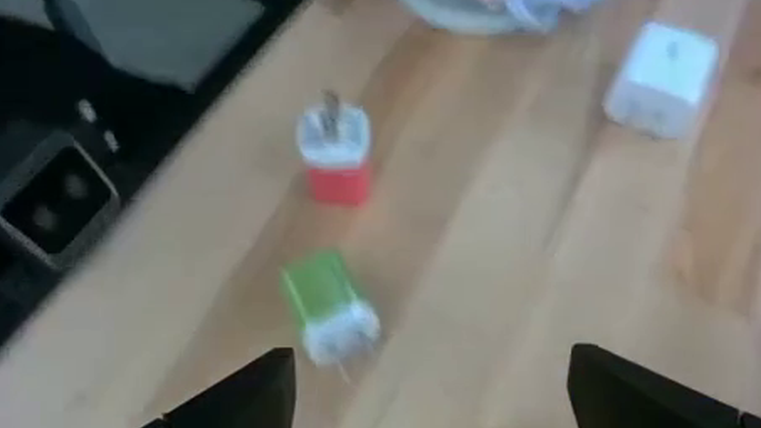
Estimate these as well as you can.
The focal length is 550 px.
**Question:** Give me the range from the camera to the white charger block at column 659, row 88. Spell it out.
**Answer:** Twenty-five centimetres.

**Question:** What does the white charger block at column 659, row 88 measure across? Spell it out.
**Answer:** Four centimetres.

